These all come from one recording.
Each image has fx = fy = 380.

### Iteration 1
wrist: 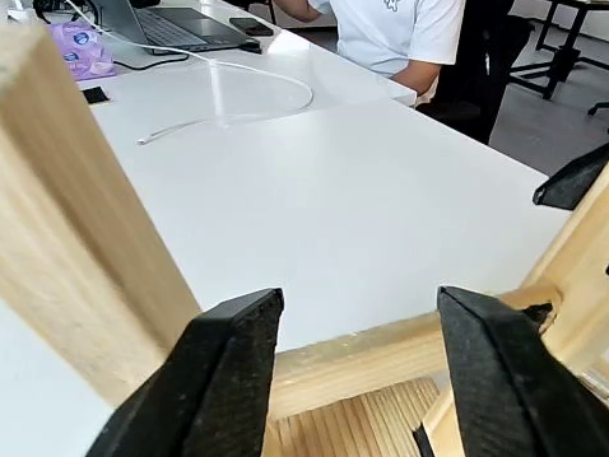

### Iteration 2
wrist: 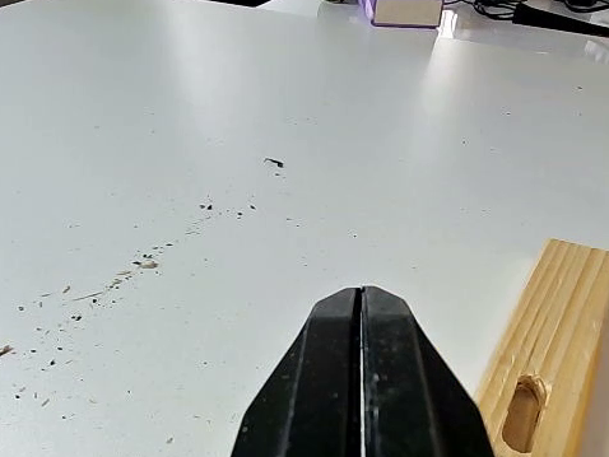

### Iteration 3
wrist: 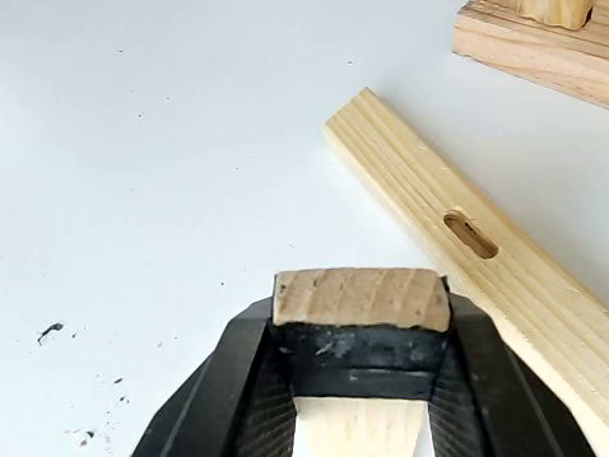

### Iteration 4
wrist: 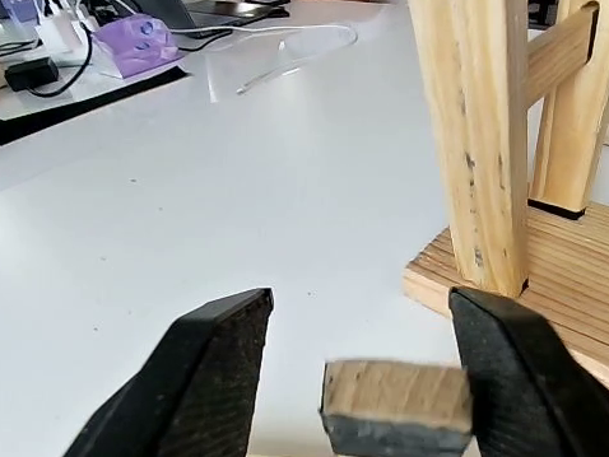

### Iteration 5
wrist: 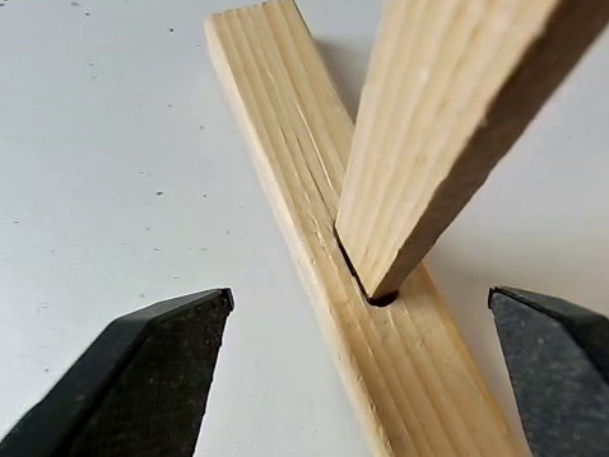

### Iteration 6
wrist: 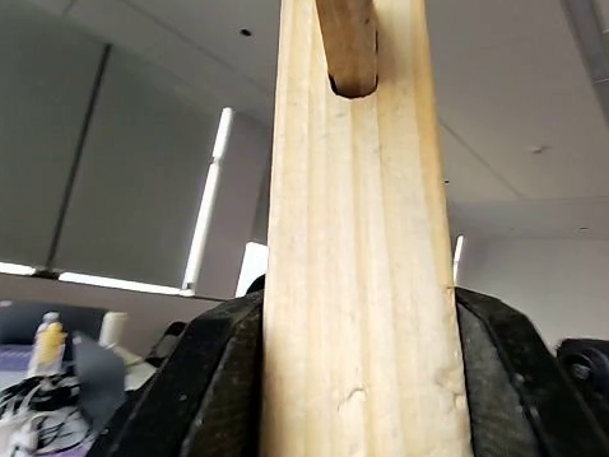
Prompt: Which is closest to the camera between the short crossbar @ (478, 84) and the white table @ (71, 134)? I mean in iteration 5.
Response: The short crossbar.

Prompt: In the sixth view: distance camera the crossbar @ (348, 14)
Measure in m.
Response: 0.082 m.

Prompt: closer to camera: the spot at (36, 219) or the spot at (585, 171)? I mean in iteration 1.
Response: The spot at (36, 219).

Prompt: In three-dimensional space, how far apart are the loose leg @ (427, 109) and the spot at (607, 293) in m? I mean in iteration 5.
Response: 0.135 m.

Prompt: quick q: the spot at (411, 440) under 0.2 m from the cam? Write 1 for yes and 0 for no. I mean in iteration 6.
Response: 1

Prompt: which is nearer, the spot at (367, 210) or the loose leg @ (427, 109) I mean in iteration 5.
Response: The loose leg @ (427, 109).

